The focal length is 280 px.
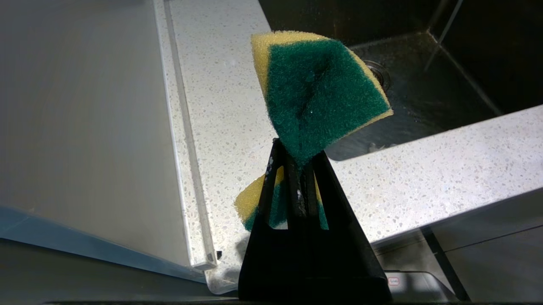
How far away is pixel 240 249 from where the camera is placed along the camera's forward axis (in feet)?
0.959

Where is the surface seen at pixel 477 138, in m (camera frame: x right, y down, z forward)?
(0.258, -0.023, 0.342)

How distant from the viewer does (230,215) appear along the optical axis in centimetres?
31.3

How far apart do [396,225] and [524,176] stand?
0.169 m

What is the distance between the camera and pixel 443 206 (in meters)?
0.306

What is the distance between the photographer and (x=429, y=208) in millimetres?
306

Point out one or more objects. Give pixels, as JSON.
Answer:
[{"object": "green-and-yellow sponge", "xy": [318, 93]}]

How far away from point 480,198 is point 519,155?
8.3 centimetres

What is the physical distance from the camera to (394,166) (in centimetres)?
33.0

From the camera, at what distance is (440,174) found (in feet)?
1.059

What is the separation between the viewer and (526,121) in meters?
0.351

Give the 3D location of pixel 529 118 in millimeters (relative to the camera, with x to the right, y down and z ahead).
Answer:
(332, -49, 352)

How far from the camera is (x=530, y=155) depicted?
0.329 metres
